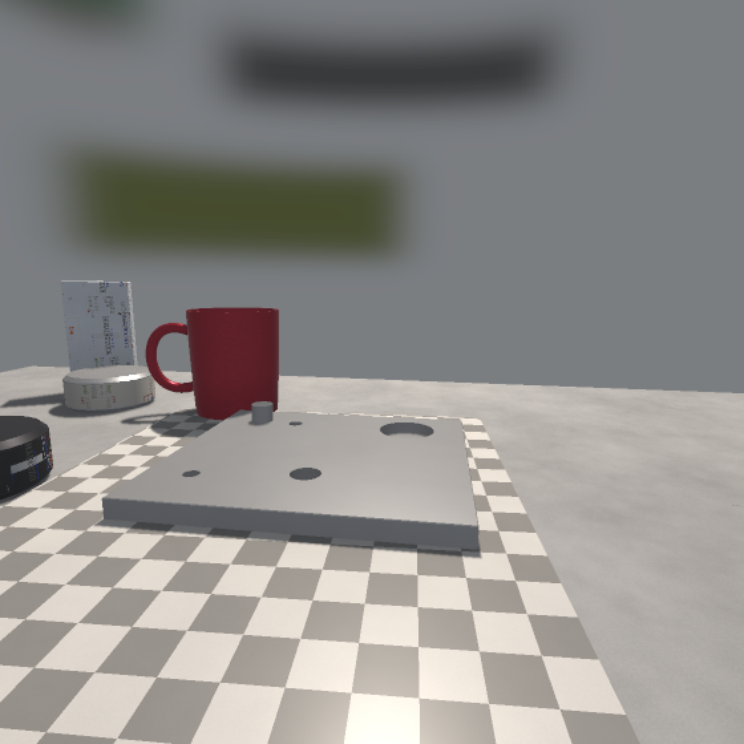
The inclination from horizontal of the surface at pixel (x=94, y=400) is 90 deg.
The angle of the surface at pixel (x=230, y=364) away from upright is 2 deg.
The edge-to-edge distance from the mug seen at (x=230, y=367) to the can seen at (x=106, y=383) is 27 millimeters.
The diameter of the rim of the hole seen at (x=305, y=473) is 20 millimeters.
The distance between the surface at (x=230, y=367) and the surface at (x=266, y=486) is 191 millimeters.
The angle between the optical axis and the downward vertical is 79 deg.
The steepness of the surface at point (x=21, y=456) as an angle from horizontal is 90 deg.
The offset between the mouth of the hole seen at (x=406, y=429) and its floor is 9 millimeters.
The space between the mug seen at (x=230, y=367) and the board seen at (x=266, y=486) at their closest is 10 millimeters.
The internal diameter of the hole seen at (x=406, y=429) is 44 millimeters.
